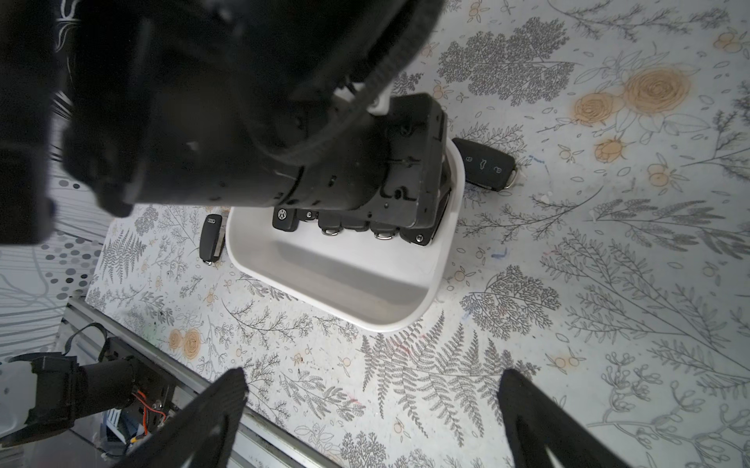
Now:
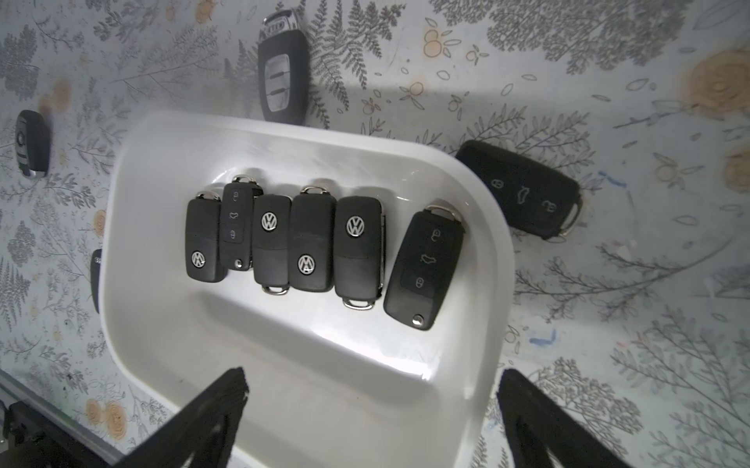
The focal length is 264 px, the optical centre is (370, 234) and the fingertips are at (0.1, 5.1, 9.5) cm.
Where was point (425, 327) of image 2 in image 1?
[424, 243]
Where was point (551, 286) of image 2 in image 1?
[504, 221]
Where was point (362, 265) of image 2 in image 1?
[388, 204]
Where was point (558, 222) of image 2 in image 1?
[503, 180]
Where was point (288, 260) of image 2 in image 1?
[342, 209]
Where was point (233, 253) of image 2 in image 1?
[306, 208]
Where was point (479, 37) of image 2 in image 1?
[463, 88]
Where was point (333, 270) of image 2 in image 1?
[371, 211]
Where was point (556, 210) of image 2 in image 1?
[502, 172]
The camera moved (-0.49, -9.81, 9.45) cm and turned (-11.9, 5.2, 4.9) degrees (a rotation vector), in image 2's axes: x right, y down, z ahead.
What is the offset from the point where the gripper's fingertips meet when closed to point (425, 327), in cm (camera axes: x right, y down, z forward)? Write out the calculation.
Match in image 1: (424, 243)
Lens distortion: small
Corrected for the turn = (424, 243) rotated by (11.9, -5.2, -4.9) degrees = (398, 184)
Disparity in y = 184 - 327 = -143 px
Pixels from centre = 184 - 234 = -50 px
Depth = (focal length * move down - pixels from centre * move ahead) / disparity = (264 * (-9.81) - (-50) * 9.45) / (-143) = (-2589.84 - (-472.5)) / (-143) = -2117.34 / (-143) = 14.8 cm
Right of the camera ~ 3.1 cm
Down from the camera ~ 4.9 cm
From the fingertips = (right, down, depth) - fingertips = (3.1, 4.9, 14.8) - (0.1, 5.1, 9.5) = (3.0, -0.2, 5.3) cm
Would closing now pinch that exact spot? no
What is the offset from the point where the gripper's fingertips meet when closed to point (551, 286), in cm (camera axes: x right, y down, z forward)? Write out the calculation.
Match in image 1: (504, 221)
Lens distortion: small
Corrected for the turn = (504, 221) rotated by (11.9, -5.2, -4.9) degrees = (475, 156)
Disparity in y = 156 - 286 = -130 px
Pixels from centre = 156 - 234 = -78 px
Depth = (focal length * move down - pixels from centre * move ahead) / disparity = (264 * (-9.81) - (-78) * 9.45) / (-130) = (-2589.84 - (-737.1)) / (-130) = -1852.74 / (-130) = 14.3 cm
Right of the camera = (x - centre x) * depth / focal length = (551 - 370) * 14.3 / 264 = 9.8 cm
Down from the camera = (y - centre y) * depth / focal length = (286 - 234) * 14.3 / 264 = 2.8 cm
From the fingertips = (right, down, depth) - fingertips = (9.8, 2.8, 14.3) - (0.1, 5.1, 9.5) = (9.7, -2.3, 4.8) cm
Would closing now pinch that exact spot? no
